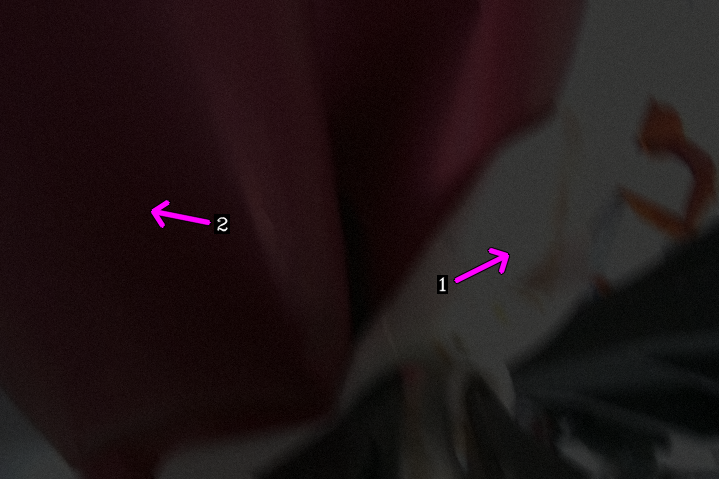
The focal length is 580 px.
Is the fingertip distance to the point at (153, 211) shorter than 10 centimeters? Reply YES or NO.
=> YES.
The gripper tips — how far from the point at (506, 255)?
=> Roughly 4.5 centimeters.
